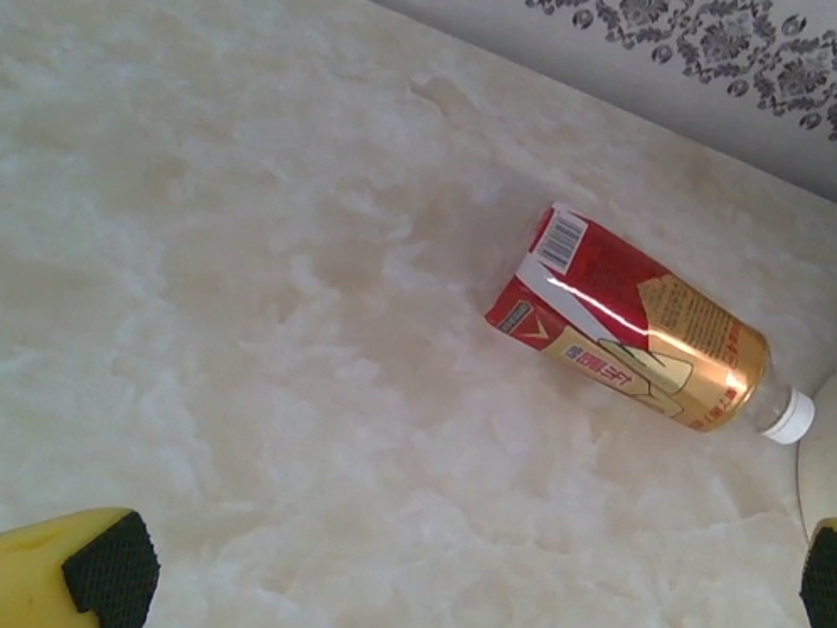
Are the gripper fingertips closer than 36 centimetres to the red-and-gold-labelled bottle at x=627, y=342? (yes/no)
yes
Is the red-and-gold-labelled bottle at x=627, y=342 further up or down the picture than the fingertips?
up
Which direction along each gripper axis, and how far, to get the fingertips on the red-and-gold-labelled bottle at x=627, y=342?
right 7.3 centimetres; down 8.6 centimetres; forward 21.4 centimetres
